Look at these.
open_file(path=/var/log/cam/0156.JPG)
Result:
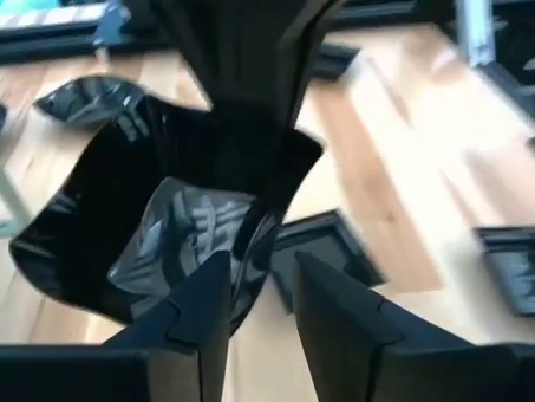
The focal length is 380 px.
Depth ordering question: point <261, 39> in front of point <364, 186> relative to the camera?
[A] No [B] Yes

B

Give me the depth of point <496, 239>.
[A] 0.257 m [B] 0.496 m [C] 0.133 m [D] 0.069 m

A

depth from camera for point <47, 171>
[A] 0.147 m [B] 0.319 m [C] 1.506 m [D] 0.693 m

B

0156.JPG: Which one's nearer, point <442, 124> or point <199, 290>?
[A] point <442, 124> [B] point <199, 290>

B

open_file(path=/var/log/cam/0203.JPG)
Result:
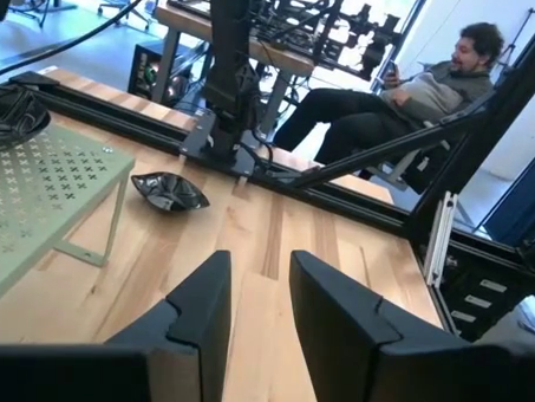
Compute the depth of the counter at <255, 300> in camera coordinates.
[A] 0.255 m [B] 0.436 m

B

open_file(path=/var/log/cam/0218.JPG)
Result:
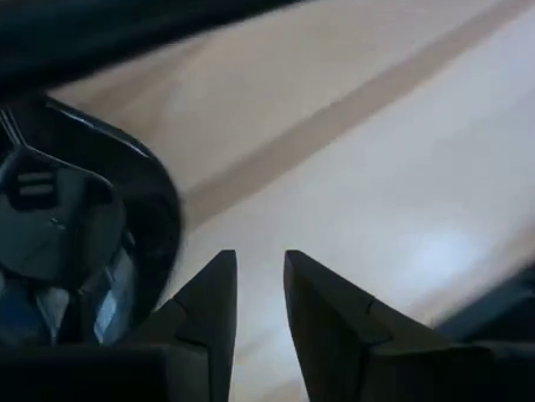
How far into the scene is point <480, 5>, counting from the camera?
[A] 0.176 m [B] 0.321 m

A

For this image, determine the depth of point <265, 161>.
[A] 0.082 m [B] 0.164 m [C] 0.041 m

B

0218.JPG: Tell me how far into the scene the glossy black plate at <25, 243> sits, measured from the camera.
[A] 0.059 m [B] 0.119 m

B

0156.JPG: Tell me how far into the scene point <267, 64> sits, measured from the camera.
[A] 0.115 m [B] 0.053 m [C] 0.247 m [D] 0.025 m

A

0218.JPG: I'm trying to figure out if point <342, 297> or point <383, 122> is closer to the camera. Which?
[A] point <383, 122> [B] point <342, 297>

B

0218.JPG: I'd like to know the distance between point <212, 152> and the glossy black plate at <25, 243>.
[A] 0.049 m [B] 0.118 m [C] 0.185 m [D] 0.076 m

D

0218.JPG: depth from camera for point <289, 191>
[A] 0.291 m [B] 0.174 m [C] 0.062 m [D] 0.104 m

B

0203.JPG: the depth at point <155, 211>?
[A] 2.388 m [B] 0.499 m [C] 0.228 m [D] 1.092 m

B

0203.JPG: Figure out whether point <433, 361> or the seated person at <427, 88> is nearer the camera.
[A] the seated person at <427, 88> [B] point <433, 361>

B

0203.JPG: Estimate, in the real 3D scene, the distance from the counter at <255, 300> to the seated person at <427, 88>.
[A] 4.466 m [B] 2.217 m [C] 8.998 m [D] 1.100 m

B

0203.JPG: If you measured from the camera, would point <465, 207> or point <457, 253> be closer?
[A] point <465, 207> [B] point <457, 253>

B

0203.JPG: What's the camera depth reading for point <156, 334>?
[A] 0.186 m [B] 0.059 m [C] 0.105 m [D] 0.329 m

B

